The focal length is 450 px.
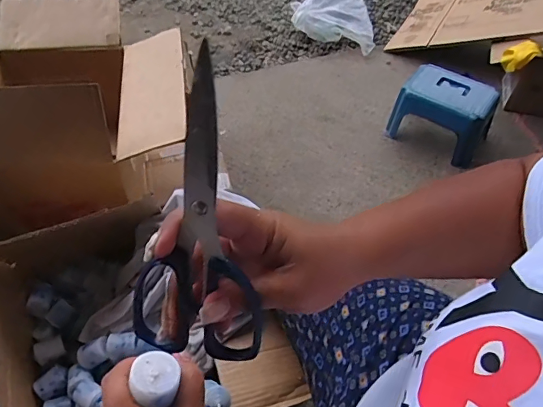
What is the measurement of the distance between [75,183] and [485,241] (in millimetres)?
663

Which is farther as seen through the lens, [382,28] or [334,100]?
[382,28]

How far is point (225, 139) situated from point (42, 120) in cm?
80.7

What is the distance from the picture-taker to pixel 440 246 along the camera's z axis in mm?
327

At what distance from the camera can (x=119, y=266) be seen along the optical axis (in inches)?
29.86

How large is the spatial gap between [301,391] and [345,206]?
74.0 centimetres

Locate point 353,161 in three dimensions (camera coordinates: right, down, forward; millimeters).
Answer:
(260, -134, 1420)

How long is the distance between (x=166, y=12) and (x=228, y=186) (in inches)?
51.55

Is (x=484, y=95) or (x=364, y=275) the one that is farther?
(x=484, y=95)

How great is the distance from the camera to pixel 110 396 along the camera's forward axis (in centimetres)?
29.6

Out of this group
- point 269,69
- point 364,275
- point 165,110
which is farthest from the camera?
point 269,69

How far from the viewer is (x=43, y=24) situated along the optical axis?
993 mm

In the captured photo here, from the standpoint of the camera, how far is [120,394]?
11.72 inches

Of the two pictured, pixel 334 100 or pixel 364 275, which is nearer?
pixel 364 275

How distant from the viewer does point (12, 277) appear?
72.0 centimetres

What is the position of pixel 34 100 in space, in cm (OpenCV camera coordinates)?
(-36.6, -15.9, 68.9)

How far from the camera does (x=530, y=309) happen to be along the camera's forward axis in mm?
227

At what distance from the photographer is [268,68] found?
5.824 feet

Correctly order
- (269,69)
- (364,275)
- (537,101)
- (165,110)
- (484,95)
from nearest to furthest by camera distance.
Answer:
(364,275), (165,110), (484,95), (537,101), (269,69)

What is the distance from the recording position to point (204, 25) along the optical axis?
1.922m

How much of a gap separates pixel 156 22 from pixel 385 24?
986 mm

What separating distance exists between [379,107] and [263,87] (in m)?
0.434

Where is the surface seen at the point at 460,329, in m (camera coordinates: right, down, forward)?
(0.108, 0.072, 0.254)
